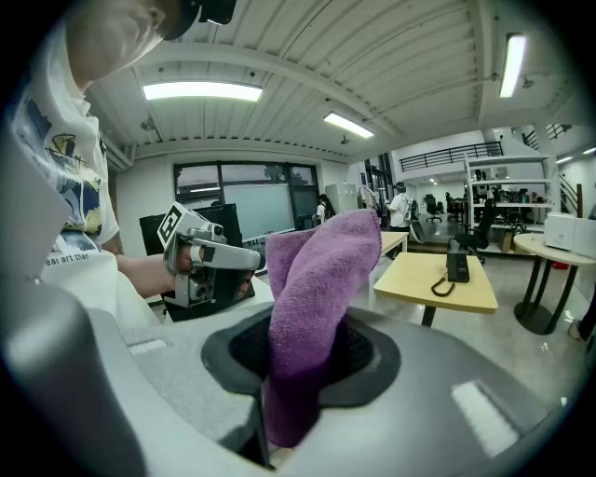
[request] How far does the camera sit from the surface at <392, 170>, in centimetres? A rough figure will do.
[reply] Roughly 629 centimetres
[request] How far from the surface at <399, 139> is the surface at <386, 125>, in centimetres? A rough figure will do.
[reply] Roughly 79 centimetres
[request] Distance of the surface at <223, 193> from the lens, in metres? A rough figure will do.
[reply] Roughly 2.58 metres
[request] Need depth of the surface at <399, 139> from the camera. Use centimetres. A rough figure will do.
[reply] Roughly 247 centimetres
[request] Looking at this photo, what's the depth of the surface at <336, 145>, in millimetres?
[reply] Roughly 3210 millimetres
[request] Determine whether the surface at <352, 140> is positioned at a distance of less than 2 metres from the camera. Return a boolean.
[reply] False
